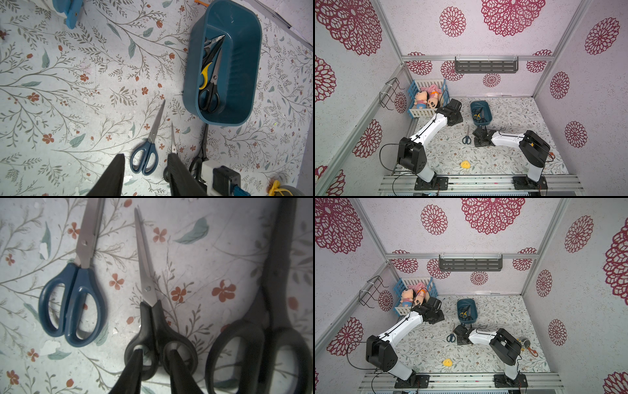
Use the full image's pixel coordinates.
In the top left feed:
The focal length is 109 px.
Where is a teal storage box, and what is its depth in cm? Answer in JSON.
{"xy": [244, 68], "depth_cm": 27.9}
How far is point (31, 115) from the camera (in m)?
0.192
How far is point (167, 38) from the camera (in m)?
0.249
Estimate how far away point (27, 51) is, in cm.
18.6
